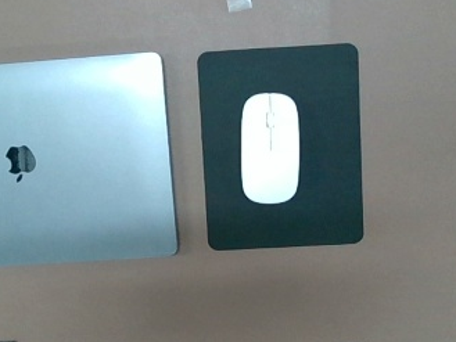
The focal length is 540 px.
Q: Suppose the closed silver laptop stays put and the white mouse gets nudged toward it. Seen from the camera, does the white mouse slide right or left?
A: left
Q: Between the claim that the closed silver laptop is further left than the white mouse and the claim that the white mouse is further left than the closed silver laptop, which is mistaken, the first claim or the second claim?
A: the second claim
